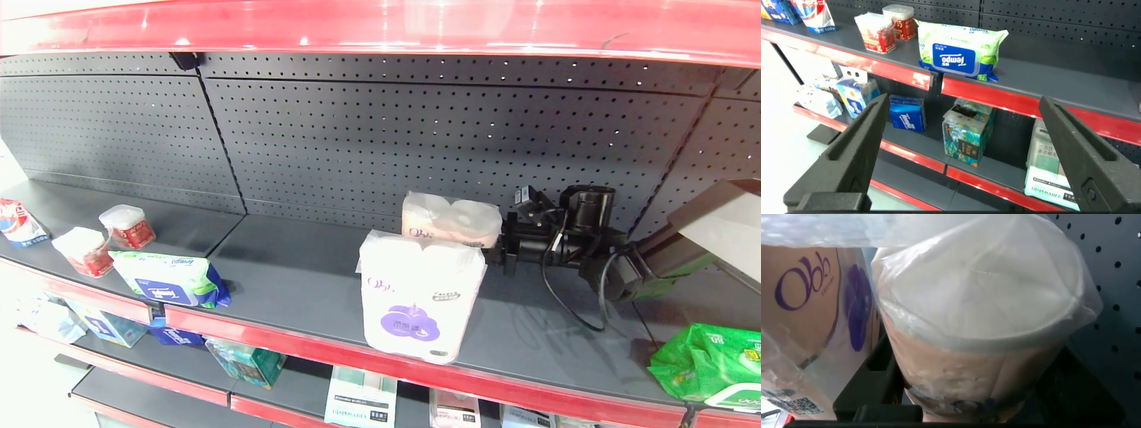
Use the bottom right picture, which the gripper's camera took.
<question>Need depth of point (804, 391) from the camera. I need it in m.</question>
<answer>Depth: 0.135 metres.</answer>
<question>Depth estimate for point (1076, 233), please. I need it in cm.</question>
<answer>Point (1076, 233) sits about 21.6 centimetres away.</answer>
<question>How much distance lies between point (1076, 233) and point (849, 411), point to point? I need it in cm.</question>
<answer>Straight line: 26.1 centimetres.</answer>
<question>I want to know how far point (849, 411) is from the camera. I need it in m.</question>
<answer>Maybe 0.068 metres.</answer>
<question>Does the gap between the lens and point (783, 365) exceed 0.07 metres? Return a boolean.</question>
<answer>true</answer>
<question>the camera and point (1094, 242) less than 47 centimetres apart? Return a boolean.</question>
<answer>true</answer>
